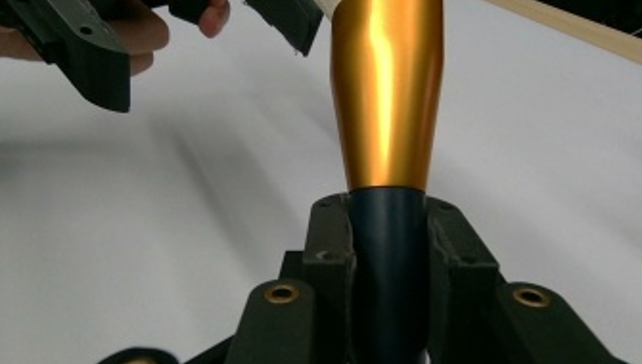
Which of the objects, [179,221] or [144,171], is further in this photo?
[144,171]

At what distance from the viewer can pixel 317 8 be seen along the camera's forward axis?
17.7 cm

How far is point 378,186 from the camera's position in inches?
3.17

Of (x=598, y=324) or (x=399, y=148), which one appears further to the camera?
(x=598, y=324)

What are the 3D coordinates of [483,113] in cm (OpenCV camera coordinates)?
(12.3, -5.1, 31.0)

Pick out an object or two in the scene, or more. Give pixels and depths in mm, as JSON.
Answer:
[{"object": "dark handle", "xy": [388, 284], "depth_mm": 77}]

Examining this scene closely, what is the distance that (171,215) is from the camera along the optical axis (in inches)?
10.16

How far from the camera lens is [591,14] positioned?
1.28 m

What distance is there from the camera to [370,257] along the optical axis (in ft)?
0.26

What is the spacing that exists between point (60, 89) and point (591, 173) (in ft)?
1.40

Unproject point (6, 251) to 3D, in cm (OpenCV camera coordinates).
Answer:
(-18.1, 4.0, 24.6)

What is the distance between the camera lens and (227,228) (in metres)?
0.25

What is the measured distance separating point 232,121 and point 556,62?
0.28 metres

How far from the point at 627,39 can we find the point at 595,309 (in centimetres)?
36.6

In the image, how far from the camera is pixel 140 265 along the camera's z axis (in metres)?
0.23

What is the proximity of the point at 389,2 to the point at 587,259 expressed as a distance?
7.78 inches

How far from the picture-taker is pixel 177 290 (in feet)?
0.72
